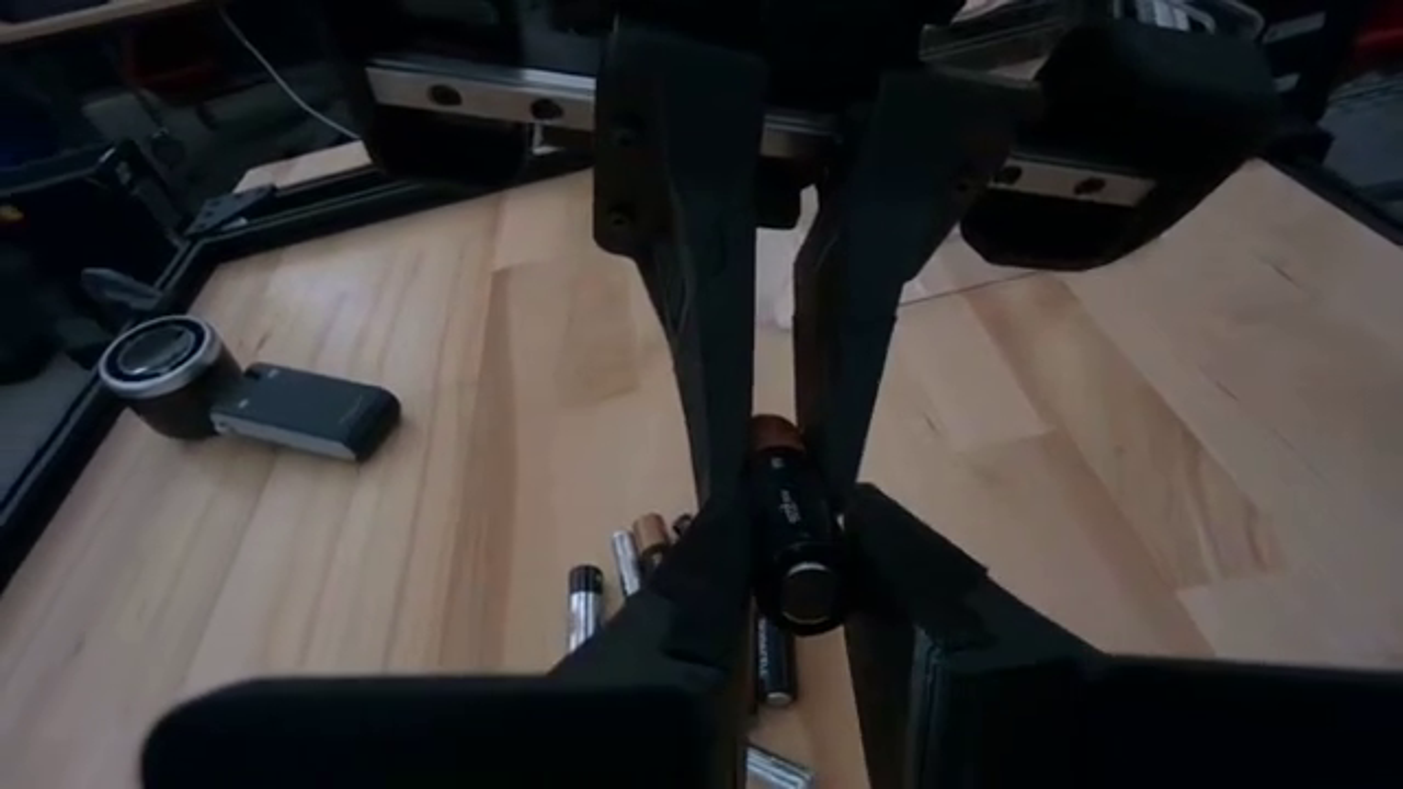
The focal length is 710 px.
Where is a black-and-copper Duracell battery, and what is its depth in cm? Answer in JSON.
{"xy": [801, 584], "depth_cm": 8.7}
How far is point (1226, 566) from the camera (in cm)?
25.1
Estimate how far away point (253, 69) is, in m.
2.678
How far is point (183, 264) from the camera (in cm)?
55.2
